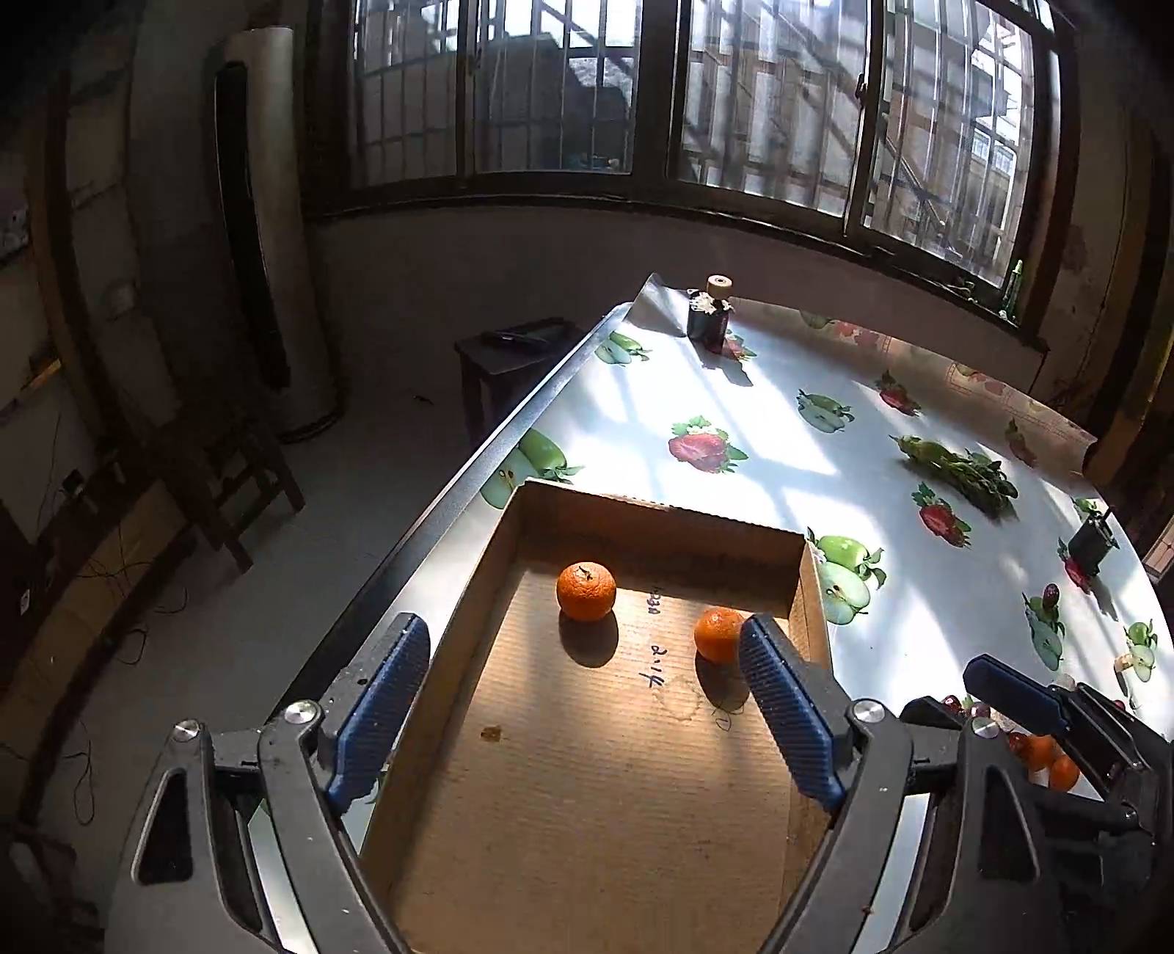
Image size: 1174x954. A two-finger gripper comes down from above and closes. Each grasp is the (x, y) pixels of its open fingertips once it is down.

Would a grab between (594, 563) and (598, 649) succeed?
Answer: Yes

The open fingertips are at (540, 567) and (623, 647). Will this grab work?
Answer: Yes

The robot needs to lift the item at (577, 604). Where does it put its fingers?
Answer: [[539, 597], [631, 605]]

